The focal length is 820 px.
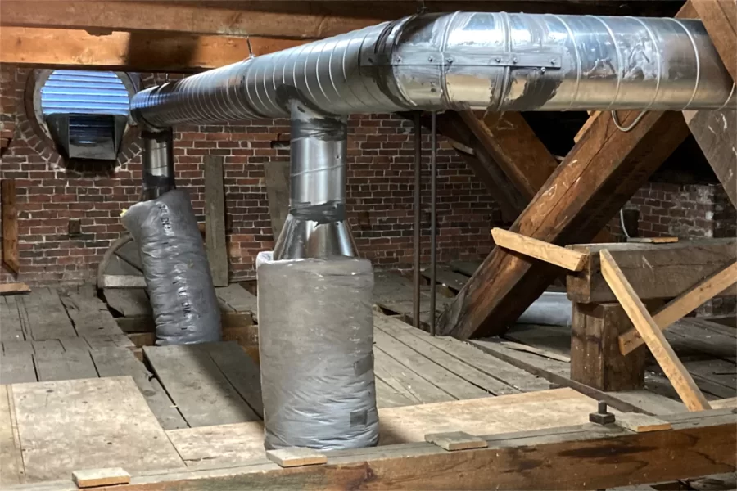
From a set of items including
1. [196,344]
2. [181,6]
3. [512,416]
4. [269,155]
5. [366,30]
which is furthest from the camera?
[269,155]

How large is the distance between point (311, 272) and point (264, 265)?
0.18 metres

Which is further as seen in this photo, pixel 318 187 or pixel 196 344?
pixel 196 344

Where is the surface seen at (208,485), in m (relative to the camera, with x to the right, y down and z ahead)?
(-0.44, 0.66, 2.27)

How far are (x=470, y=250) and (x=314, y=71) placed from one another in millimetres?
5155

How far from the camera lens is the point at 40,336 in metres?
4.84

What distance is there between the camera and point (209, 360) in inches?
171

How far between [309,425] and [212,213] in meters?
4.38

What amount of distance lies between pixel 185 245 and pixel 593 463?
3129 mm

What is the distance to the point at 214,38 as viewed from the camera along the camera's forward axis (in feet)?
15.6

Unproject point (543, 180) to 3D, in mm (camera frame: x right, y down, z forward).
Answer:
(994, -370, 4680)

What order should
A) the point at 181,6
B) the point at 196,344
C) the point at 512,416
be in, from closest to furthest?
the point at 512,416 → the point at 181,6 → the point at 196,344

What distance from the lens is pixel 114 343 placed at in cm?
466

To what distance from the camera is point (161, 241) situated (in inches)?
198

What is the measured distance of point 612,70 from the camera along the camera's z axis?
7.60 feet

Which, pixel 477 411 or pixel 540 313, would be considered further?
pixel 540 313

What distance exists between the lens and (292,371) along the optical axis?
2.59 metres

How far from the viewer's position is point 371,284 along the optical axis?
2.64 m

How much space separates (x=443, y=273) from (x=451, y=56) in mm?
4801

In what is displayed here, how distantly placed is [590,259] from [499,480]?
1256 mm

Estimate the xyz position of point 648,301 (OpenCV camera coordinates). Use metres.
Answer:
(1.23, 0.25, 3.62)

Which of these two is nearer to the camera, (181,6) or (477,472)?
(477,472)

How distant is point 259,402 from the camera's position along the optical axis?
3.60 metres
